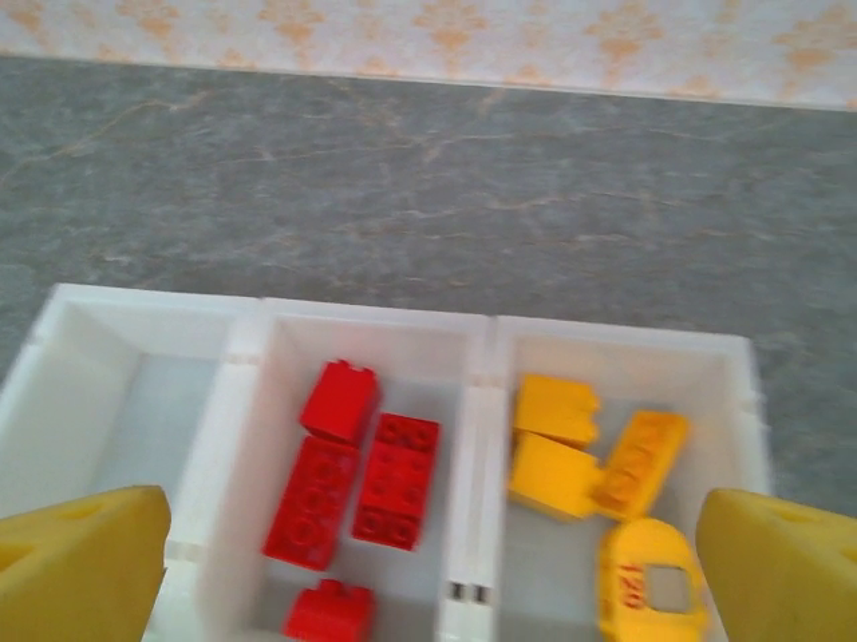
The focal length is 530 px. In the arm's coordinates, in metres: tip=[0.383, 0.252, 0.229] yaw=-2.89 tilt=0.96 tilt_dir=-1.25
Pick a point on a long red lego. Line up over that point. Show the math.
Long red lego: at (399, 468)
Going straight down, the gripper lands at: (468, 563)
Gap right in the picture ≈ -0.035 m
Gap up in the picture ≈ 0.046 m
Picture right, in the arm's axes = (cos(yaw), sin(yaw)) = (cos(-2.89), sin(-2.89)) = (-0.969, -0.249)
Picture up, in the arm's axes = (-sin(yaw), cos(yaw)) = (0.249, -0.969)
Move = gap right * picture right + gap up * picture up = -0.035 * (-0.969, -0.249) + 0.046 * (0.249, -0.969) = (0.045, -0.036) m
Target = tip + move = (0.383, 0.252) + (0.045, -0.036) = (0.428, 0.216) m
Length of the move = sqrt(0.045^2 + (-0.036)^2) = 0.058 m
Lined up before the move (within 0.02 m)? 0.058 >= 0.02, so no
